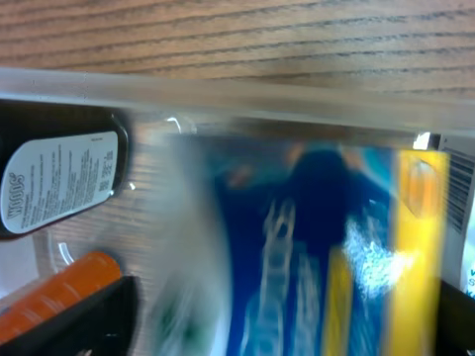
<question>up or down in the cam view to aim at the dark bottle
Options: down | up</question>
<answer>up</answer>
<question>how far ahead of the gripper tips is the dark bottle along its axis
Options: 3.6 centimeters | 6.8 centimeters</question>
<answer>3.6 centimeters</answer>
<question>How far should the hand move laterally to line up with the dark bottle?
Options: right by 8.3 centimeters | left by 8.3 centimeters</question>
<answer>left by 8.3 centimeters</answer>
